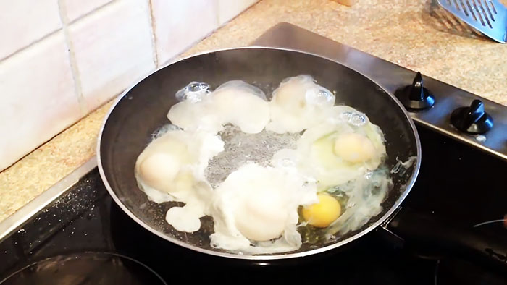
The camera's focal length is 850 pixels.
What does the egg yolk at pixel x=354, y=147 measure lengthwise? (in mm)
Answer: 36
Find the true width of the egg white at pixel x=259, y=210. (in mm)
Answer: 77
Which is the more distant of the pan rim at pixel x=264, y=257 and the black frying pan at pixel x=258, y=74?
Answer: black frying pan
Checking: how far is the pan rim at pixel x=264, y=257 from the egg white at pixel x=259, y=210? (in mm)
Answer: 56
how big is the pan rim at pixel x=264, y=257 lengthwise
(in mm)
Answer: 252
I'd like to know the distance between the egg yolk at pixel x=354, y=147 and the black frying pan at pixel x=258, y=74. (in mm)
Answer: 147
